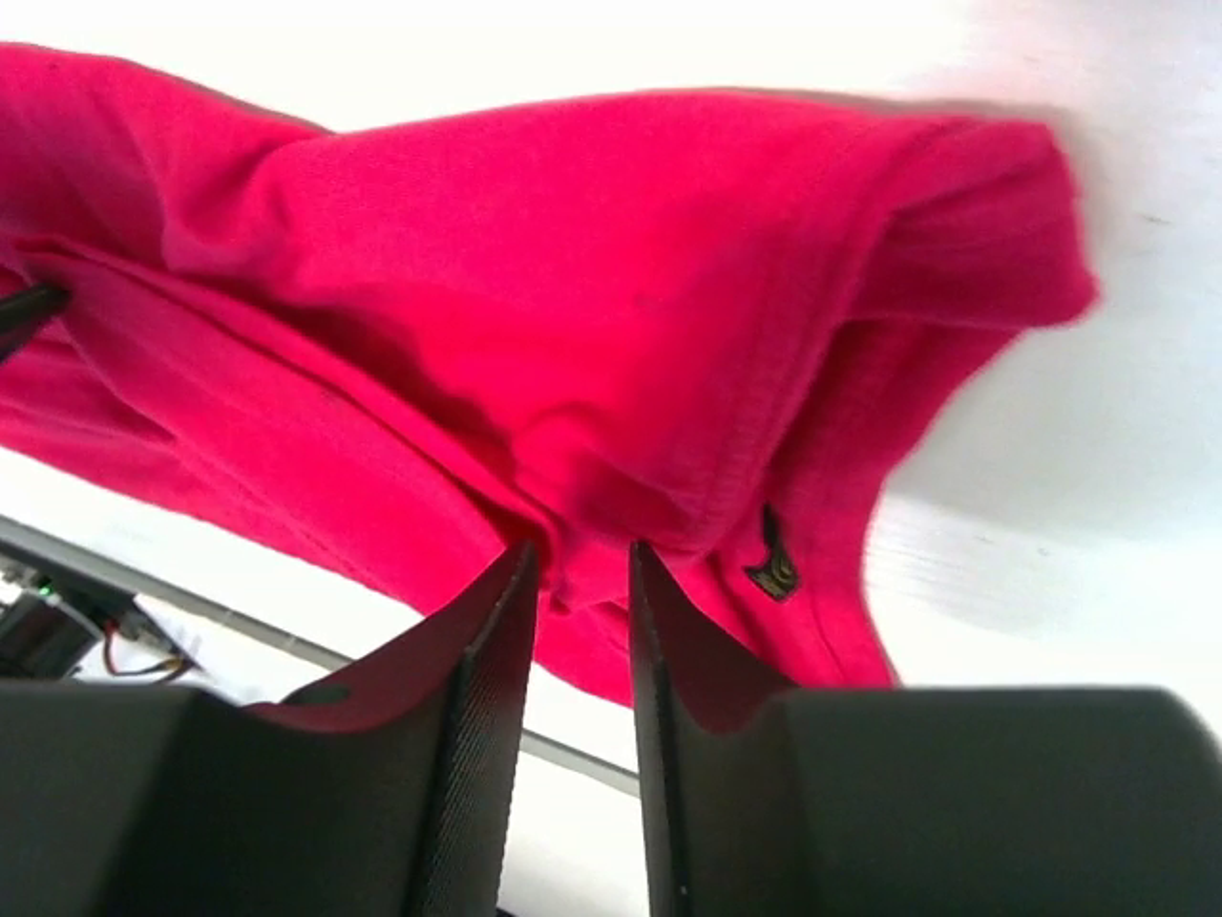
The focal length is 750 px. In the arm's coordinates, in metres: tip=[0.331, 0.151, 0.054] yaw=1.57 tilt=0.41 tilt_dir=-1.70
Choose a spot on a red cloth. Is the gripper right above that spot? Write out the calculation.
Red cloth: pixel (583, 325)
Where the gripper would land: (628, 469)
Gap right in the image: about -0.014 m
Gap up in the image: about 0.029 m
Image right, in the arm's axes = (cos(yaw), sin(yaw)) = (cos(1.57), sin(1.57)) = (0.001, 1.000)
Image up, in the arm's axes = (-sin(yaw), cos(yaw)) = (-1.000, 0.001)
Move = gap right * image right + gap up * image up = -0.014 * (0.001, 1.000) + 0.029 * (-1.000, 0.001) = (-0.029, -0.014) m
New position = tip + move = (0.331, 0.151) + (-0.029, -0.014) = (0.302, 0.137) m
Distance to move = sqrt((-0.029)^2 + (-0.014)^2) = 0.032 m
Lined up (within 0.02 m)? 0.032 >= 0.02, so no
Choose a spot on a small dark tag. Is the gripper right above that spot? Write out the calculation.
Small dark tag: pixel (774, 574)
Where the gripper would land: (628, 469)
Gap right in the image: about 0.036 m
Gap up in the image: about -0.029 m
Image right, in the arm's axes = (cos(yaw), sin(yaw)) = (cos(1.57), sin(1.57)) = (0.001, 1.000)
Image up, in the arm's axes = (-sin(yaw), cos(yaw)) = (-1.000, 0.001)
Move = gap right * image right + gap up * image up = 0.036 * (0.001, 1.000) + (-0.029) * (-1.000, 0.001) = (0.029, 0.036) m
New position = tip + move = (0.331, 0.151) + (0.029, 0.036) = (0.360, 0.187) m
Distance to move = sqrt(0.029^2 + 0.036^2) = 0.046 m
Lined up (within 0.02 m)? 0.046 >= 0.02, so no
